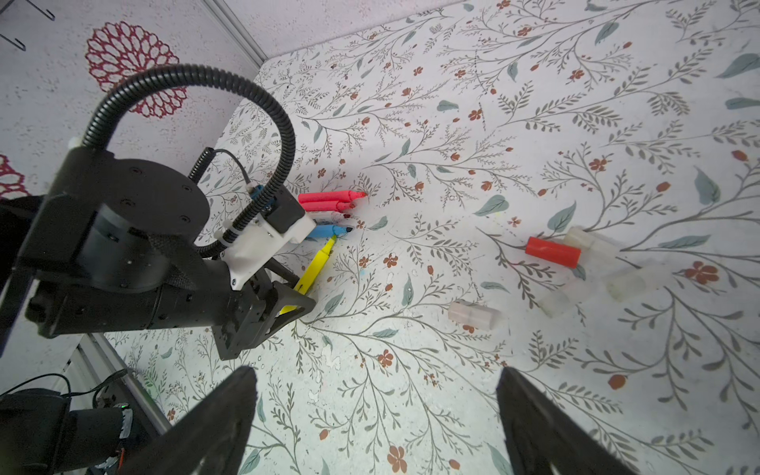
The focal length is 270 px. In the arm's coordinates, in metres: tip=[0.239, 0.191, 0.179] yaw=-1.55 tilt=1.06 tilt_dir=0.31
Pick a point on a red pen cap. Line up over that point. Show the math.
Red pen cap: pixel (553, 251)
Spot straight below the gripper: (466, 388)
Offset right in the picture ≈ 0.090 m
Offset up in the picture ≈ 0.092 m
Picture right, in the arm's axes = (cos(yaw), sin(yaw)) = (cos(-1.55), sin(-1.55)) = (0.021, -1.000)
Picture up, in the arm's axes = (-sin(yaw), cos(yaw)) = (1.000, 0.021)
Move = offset right × picture right + offset up × picture up = 0.090 × (0.021, -1.000) + 0.092 × (1.000, 0.021) = (0.094, -0.088) m
Target = tip + move = (0.239, 0.191) + (0.094, -0.088) = (0.333, 0.103) m
Length of the move = √(0.094² + (-0.088)²) = 0.129 m
Lined up before the move (within 0.02 m)? 0.129 ≥ 0.02, so no
